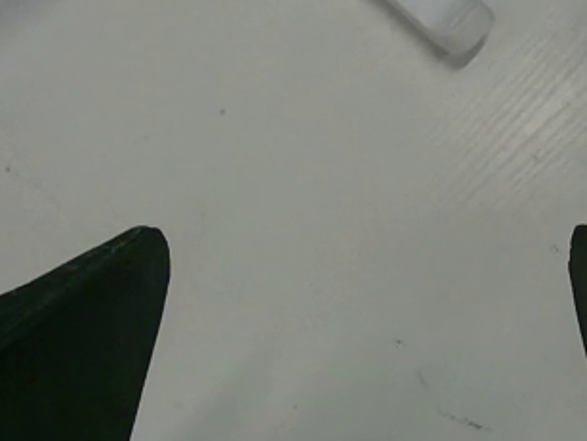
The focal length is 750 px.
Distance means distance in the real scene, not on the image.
measured distance pixel (x=462, y=94) to pixel (x=439, y=304): 111 millimetres
depth at pixel (x=239, y=252): 404 millimetres
straight-line distance pixel (x=4, y=203) to pixel (x=170, y=18): 139 millimetres
pixel (x=338, y=86)–pixel (x=136, y=264) distance: 274 millimetres
depth separation pixel (x=136, y=264) to pixel (x=338, y=86): 257 millimetres
depth to pixel (x=4, y=203): 436 millimetres
pixel (x=462, y=94) camera depth: 382 millimetres
pixel (x=439, y=304) z distance from camera: 380 millimetres
